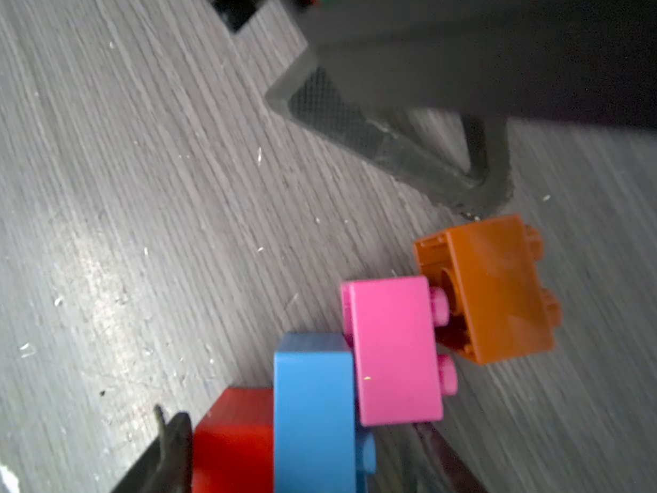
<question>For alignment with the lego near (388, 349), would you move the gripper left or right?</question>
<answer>right</answer>
